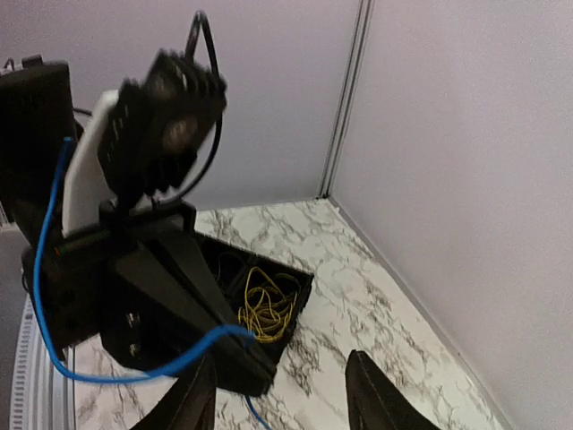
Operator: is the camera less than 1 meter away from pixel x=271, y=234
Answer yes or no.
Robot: yes
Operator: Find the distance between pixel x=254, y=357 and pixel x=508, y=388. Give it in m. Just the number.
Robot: 0.62
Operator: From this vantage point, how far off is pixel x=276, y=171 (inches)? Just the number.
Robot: 36
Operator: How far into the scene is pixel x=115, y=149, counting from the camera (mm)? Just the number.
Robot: 96
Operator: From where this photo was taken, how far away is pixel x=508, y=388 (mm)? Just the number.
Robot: 418
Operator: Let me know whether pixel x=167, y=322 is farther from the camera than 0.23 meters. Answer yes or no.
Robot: no
